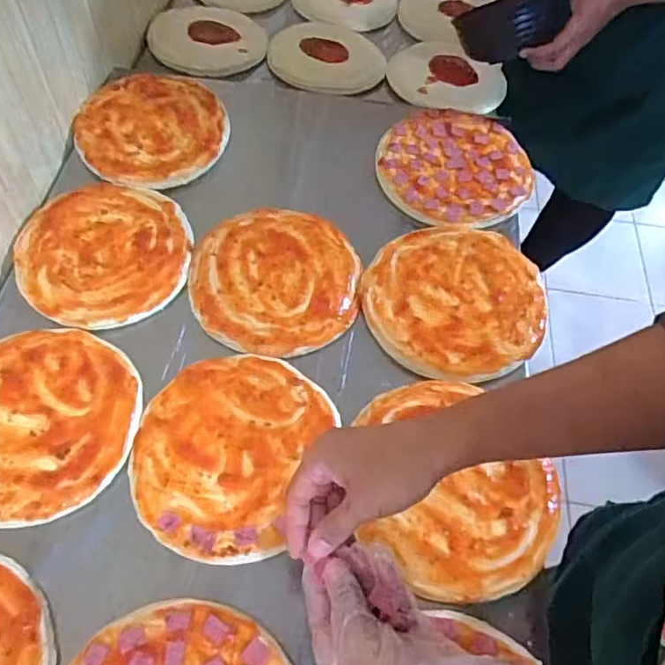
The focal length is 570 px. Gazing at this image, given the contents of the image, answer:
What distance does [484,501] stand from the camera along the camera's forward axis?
0.551 metres

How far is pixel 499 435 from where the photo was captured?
1.281ft

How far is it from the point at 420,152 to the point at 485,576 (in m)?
0.523

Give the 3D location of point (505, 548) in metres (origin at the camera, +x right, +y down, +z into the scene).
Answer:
(0.154, 0.191, 0.526)

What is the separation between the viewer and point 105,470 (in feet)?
1.797

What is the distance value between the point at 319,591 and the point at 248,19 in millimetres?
949

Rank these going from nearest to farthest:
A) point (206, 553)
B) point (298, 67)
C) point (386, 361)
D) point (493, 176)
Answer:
point (206, 553)
point (386, 361)
point (493, 176)
point (298, 67)

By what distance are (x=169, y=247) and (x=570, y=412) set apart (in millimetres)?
473

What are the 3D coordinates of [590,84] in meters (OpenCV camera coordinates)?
(0.423, -0.407, 0.926)

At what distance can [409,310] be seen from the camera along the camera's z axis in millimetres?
652

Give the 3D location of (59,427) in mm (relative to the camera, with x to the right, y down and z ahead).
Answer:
(-266, 92, 554)

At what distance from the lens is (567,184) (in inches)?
46.57

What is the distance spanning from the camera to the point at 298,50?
37.21 inches

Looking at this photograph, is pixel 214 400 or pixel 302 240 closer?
pixel 214 400

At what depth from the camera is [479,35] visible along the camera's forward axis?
0.764m

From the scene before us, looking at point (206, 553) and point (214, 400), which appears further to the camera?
point (214, 400)

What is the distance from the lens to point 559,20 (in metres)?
0.750

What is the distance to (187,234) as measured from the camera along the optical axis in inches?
26.72

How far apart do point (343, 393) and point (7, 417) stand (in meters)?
0.335

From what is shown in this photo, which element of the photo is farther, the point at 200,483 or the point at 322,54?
the point at 322,54

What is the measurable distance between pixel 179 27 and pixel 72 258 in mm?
519

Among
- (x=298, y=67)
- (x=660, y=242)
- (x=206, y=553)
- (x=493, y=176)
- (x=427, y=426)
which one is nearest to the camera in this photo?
(x=427, y=426)

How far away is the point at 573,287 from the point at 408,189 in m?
1.333
